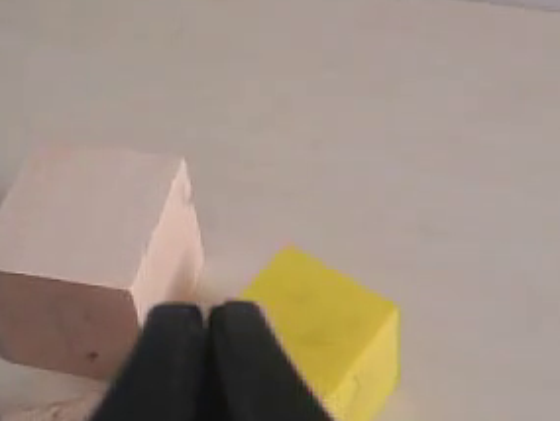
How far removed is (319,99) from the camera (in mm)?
602

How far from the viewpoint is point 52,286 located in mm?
424

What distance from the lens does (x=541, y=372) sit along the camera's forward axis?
1.545 ft

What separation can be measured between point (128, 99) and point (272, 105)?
9.3 cm

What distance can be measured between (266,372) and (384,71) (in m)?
0.531

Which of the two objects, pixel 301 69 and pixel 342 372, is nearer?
pixel 342 372

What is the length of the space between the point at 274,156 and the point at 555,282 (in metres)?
0.167

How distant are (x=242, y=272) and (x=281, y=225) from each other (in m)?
0.038

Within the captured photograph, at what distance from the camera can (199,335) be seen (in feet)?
0.351

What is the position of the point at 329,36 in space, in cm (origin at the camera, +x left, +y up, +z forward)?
(-3.3, 11.6, 64.1)

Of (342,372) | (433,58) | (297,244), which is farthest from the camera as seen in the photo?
(433,58)

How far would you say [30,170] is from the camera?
1.514ft

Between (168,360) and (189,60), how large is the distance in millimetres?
548

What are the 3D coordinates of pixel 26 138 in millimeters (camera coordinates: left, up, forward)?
(157, 44, 591)

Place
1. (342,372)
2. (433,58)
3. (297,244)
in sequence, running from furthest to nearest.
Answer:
(433,58) → (297,244) → (342,372)

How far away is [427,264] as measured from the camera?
515mm

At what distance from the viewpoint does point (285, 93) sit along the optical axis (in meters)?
0.607

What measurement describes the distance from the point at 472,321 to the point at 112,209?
184 mm

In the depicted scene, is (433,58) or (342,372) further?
(433,58)

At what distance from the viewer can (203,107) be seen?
0.602 meters

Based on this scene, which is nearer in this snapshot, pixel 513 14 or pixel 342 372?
pixel 342 372

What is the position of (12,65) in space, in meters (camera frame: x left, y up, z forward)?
(0.181, 0.097, 0.639)

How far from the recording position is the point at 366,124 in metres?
0.584
